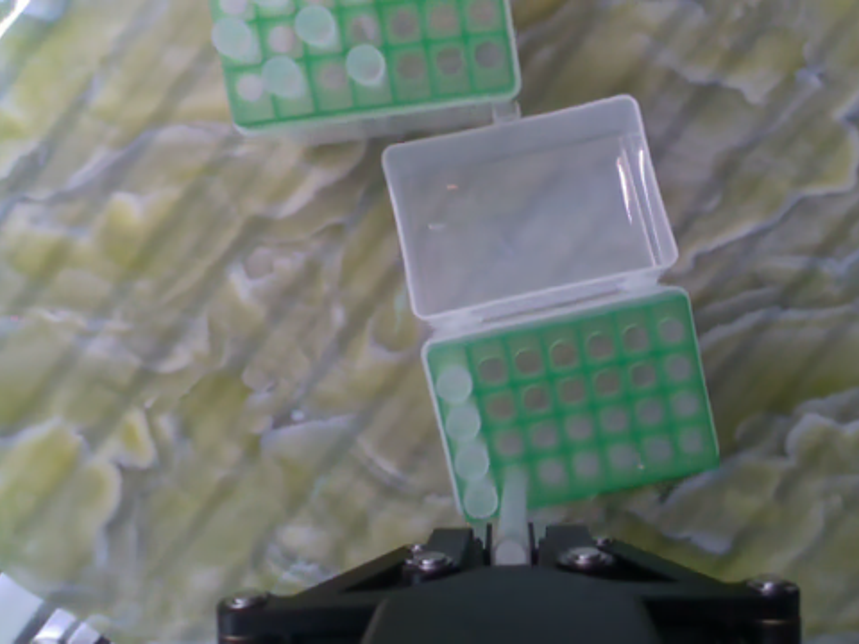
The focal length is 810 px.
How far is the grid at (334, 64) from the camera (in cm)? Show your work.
Physical size ≈ 12.1 cm
Edge pixels: (222, 64), (516, 64)
Size in pixels = 516 - 222 = 294 px
Distance from the camera = focal length · physical size / size in pixels = 810 · 12.1 / 294 = 33.3 cm
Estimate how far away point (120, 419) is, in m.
0.49
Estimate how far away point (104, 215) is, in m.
0.47
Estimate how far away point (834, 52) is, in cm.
48.3
